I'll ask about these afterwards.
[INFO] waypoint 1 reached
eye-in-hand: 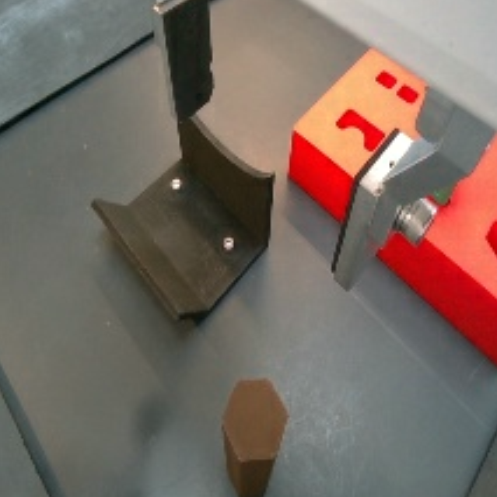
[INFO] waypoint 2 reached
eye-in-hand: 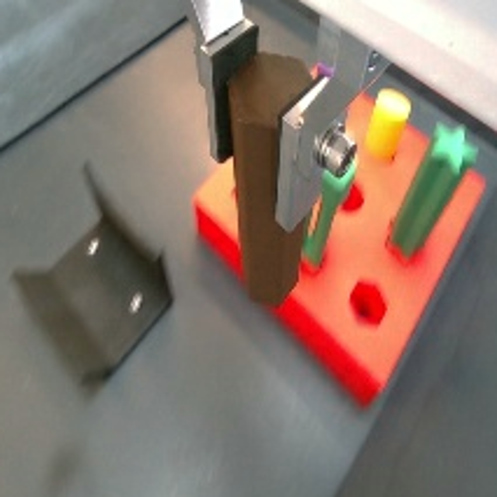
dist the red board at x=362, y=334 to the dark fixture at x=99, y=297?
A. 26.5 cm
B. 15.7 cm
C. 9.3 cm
A. 26.5 cm

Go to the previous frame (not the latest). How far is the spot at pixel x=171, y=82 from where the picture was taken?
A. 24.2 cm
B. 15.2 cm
B. 15.2 cm

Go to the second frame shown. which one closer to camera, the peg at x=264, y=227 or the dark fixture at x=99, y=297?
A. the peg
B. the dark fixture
A. the peg

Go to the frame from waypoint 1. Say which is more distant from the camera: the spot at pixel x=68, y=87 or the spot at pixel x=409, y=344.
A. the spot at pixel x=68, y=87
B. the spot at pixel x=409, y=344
A. the spot at pixel x=68, y=87

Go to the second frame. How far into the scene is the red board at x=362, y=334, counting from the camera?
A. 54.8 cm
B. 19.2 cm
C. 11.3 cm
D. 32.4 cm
D. 32.4 cm

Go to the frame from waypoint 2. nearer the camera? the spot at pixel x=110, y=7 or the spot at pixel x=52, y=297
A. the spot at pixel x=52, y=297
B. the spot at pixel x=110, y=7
A. the spot at pixel x=52, y=297

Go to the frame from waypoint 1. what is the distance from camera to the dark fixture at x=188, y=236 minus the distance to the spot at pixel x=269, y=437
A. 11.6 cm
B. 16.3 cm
B. 16.3 cm

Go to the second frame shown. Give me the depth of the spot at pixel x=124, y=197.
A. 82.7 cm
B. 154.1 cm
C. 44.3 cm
C. 44.3 cm

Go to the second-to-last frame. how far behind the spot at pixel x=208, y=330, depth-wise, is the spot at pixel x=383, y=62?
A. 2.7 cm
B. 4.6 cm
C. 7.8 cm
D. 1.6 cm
C. 7.8 cm

